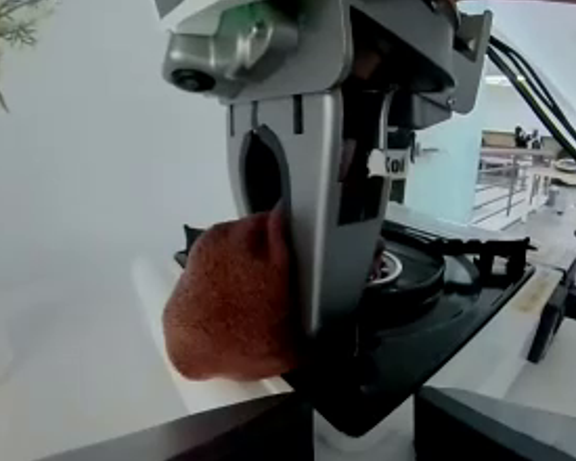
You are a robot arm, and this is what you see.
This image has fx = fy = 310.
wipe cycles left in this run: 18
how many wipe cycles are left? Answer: 18 wipe cycles
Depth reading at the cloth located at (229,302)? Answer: 0.130 m.
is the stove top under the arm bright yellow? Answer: No, it's black.
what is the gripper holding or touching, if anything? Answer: a reddish-brown cloth
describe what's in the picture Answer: A grey robot arm or gripper with a reddish-brown cloth against it sits over a black gas stove top, with a white wall on the left and railings in the background on the right.
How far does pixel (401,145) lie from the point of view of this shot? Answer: 0.515 m.
